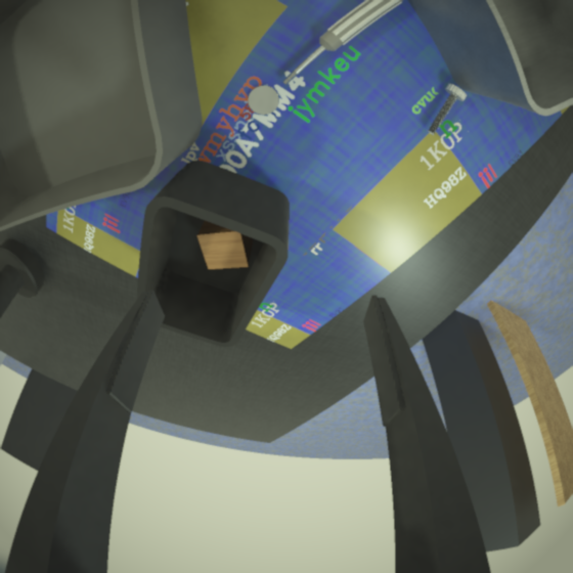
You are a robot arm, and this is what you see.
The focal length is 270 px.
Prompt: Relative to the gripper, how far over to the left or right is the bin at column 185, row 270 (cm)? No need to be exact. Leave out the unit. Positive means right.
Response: -9

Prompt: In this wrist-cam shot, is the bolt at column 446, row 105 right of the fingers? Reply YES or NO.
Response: YES

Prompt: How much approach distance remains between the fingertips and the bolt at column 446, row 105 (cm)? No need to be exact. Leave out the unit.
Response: 11

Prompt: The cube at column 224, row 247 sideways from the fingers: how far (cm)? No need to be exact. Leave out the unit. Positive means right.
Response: -4

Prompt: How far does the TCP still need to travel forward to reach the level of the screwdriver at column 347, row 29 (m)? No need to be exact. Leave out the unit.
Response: 0.11

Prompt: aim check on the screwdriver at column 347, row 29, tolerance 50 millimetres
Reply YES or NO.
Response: NO

